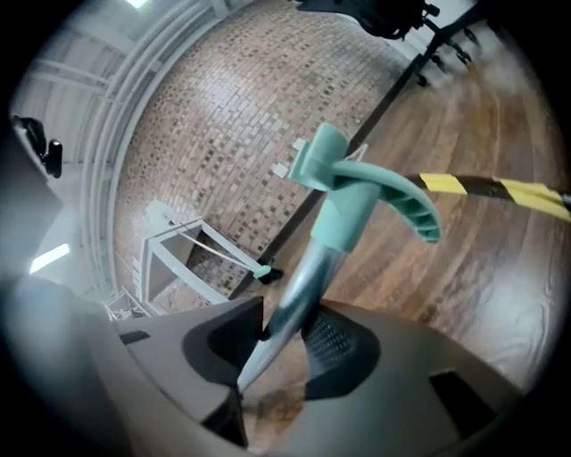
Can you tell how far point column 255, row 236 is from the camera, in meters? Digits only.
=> 1.132
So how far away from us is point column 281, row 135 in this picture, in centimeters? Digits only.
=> 90.9
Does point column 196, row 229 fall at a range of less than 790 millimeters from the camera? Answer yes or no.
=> No.
